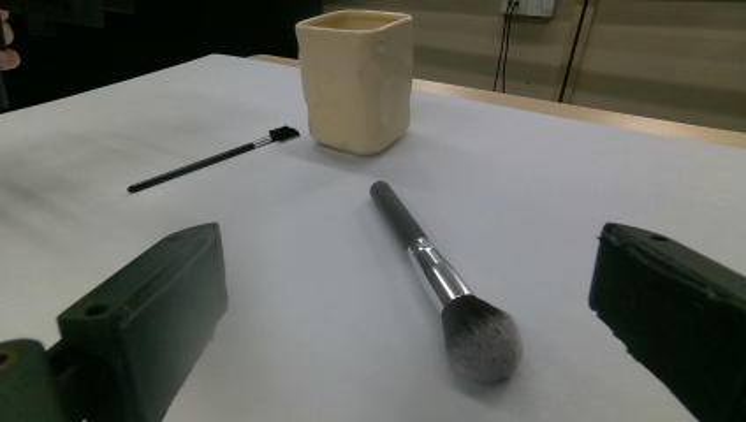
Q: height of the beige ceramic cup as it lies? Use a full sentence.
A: The beige ceramic cup stands 10.8 centimetres high.
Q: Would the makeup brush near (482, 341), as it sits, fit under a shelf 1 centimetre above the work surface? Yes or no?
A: no
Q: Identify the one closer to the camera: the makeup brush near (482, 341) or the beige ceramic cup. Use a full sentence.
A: Of the makeup brush near (482, 341) and the beige ceramic cup, nearest the camera position is the makeup brush.
